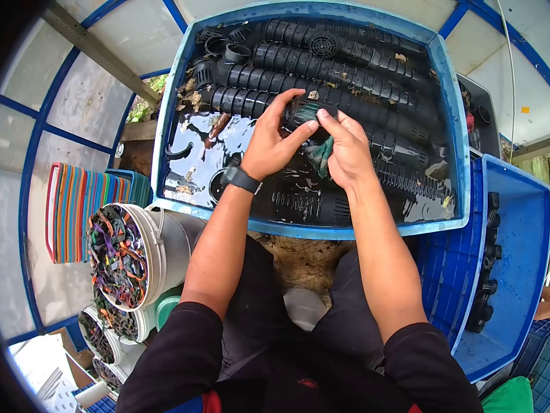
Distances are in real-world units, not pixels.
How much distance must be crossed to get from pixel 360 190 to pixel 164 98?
0.52 meters

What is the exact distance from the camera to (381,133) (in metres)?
0.41

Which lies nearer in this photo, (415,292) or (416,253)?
(415,292)

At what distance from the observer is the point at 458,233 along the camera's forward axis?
17.74 inches

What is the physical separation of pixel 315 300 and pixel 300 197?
50.1cm

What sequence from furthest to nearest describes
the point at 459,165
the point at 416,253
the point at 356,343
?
1. the point at 416,253
2. the point at 459,165
3. the point at 356,343

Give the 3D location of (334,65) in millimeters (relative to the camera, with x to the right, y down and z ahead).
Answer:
(131, -338, 407)

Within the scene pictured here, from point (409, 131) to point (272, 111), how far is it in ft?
1.18

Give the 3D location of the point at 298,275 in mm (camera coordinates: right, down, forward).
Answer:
(93, 285, 841)

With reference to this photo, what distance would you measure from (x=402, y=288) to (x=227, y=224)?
10.87 inches

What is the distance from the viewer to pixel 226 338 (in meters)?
0.38

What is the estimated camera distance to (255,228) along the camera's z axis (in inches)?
16.74

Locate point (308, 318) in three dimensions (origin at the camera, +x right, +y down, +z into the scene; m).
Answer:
(0.095, 0.343, 0.576)

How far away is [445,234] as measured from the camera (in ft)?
1.68

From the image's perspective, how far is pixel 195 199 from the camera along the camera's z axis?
46.0 centimetres

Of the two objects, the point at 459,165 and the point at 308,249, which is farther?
the point at 308,249

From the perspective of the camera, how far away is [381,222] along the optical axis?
0.906 ft

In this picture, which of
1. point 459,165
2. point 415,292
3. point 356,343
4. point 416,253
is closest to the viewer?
point 415,292

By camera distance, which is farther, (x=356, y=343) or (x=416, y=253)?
(x=416, y=253)

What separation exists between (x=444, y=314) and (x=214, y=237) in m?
0.69

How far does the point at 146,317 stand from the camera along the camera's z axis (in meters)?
0.59

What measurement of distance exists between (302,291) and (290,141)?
0.69 meters

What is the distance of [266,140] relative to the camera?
0.985 feet
